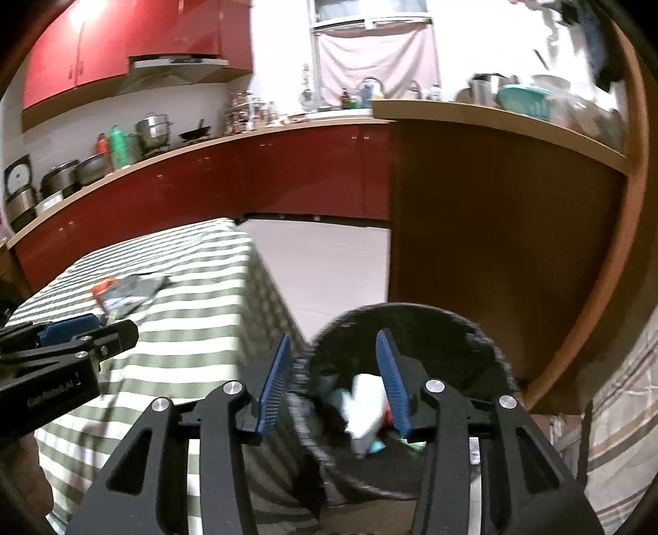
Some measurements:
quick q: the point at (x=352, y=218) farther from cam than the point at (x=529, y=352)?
yes
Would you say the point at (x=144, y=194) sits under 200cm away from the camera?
yes
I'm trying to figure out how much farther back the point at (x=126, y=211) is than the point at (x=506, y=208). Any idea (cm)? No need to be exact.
approximately 66cm
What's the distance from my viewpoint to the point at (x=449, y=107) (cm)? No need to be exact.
approximately 33cm
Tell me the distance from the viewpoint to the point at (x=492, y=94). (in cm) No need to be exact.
approximately 53cm
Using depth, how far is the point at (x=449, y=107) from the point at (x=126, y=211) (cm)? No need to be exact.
approximately 157cm
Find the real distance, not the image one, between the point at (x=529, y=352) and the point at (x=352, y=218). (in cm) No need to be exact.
approximately 154cm
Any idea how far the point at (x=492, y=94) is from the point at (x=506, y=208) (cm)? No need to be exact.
approximately 51cm
